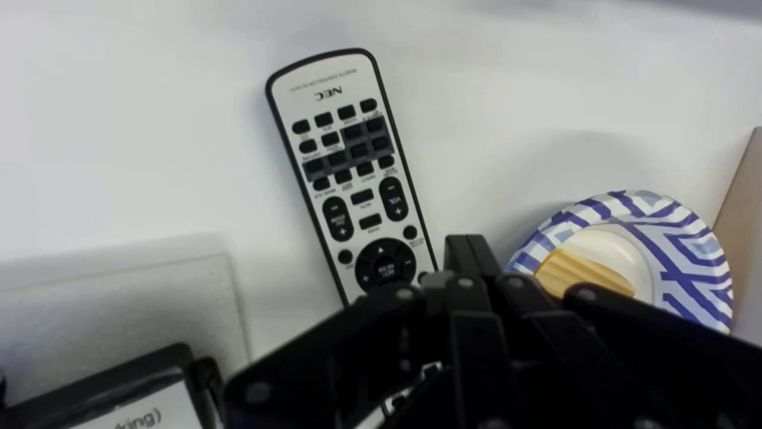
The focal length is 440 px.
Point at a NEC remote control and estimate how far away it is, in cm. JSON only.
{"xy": [326, 96], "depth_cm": 19.7}
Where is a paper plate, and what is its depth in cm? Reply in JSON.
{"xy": [631, 230], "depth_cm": 25.3}
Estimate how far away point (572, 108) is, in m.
0.243
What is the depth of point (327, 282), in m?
0.230
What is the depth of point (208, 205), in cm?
20.9
